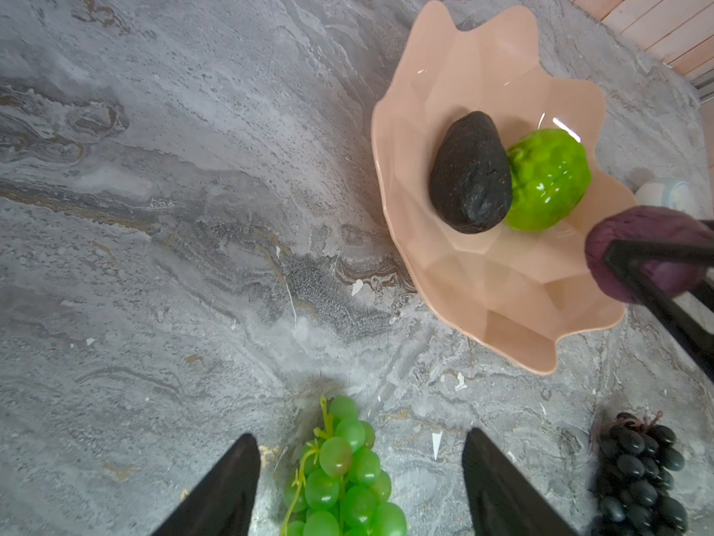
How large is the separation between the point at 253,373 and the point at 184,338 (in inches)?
1.74

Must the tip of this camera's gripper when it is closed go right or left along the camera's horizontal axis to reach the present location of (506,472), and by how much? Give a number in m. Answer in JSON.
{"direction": "right", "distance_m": 0.035}

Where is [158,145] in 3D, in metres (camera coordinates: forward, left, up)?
(0.186, 0.120, 0.069)

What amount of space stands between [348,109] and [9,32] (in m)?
0.194

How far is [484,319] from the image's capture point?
0.718ft

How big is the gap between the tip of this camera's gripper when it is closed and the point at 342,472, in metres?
0.081

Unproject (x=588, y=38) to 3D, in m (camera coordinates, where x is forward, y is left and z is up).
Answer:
(0.386, -0.297, 0.276)

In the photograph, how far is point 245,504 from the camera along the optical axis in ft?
0.268

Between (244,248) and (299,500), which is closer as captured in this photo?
(299,500)

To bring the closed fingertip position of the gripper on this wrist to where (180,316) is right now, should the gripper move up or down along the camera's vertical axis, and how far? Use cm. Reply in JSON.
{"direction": "up", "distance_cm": 2.5}

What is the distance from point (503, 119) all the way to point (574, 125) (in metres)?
0.058

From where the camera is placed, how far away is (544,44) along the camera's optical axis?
0.348m

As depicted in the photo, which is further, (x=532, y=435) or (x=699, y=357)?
(x=532, y=435)

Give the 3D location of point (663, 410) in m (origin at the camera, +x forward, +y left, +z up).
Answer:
(0.352, -0.370, -0.160)

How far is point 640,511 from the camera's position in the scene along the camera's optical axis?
0.822 feet

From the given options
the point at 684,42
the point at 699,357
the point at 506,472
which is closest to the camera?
the point at 506,472

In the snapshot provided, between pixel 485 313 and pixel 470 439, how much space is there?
0.505 feet

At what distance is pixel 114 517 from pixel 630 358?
1.570ft

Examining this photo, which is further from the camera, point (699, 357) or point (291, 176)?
point (291, 176)

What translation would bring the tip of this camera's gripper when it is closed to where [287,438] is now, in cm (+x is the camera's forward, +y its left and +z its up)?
(9.7, 4.6, -5.0)

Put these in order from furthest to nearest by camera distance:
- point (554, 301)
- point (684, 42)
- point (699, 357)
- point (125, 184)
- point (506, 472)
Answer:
point (684, 42)
point (554, 301)
point (125, 184)
point (699, 357)
point (506, 472)

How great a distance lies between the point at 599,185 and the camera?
25.9 centimetres

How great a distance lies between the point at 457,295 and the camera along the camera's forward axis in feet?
0.729

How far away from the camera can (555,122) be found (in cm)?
25.5

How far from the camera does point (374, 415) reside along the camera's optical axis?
0.705 feet

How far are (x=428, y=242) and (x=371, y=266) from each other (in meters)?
0.048

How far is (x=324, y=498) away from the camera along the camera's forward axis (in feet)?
0.508
